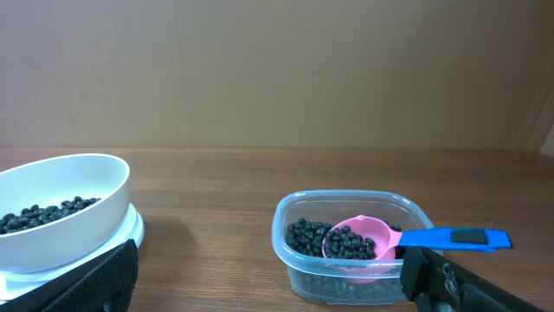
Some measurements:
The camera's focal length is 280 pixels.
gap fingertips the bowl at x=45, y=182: 40 cm
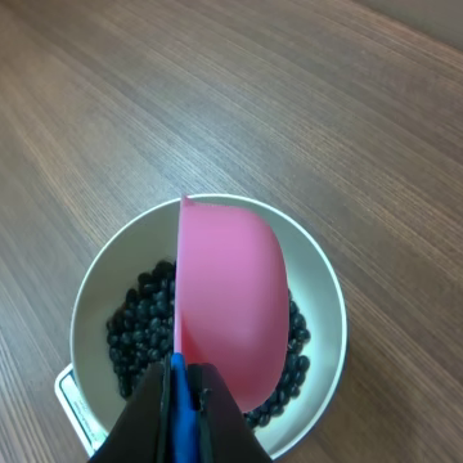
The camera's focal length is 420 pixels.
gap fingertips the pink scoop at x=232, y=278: 4 cm
